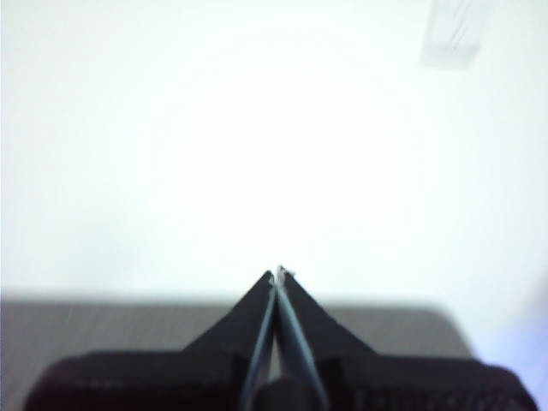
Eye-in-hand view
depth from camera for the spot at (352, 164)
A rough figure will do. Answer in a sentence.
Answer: It's about 25 inches away.
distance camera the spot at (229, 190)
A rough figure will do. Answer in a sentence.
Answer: It's roughly 26 inches from the lens.
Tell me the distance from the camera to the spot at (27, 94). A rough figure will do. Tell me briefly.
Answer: Looks like 23 inches.
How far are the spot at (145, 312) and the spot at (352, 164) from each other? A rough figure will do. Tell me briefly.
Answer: Close to 18 inches.
